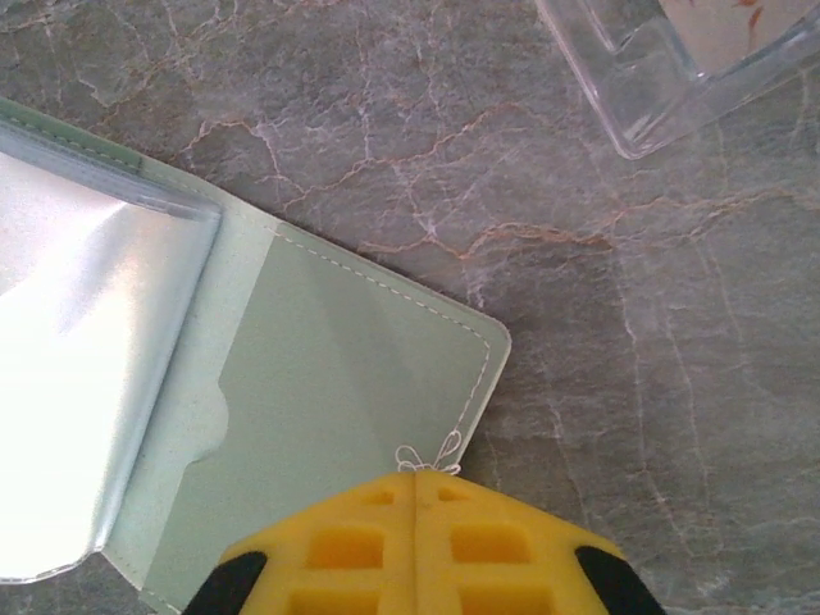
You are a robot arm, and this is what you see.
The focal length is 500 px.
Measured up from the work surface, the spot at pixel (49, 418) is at 1 inch.
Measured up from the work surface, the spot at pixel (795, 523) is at 0 inches.
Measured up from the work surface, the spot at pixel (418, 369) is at 0 inches.
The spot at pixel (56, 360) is 1 inch above the work surface.
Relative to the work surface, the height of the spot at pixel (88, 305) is 1 inch.
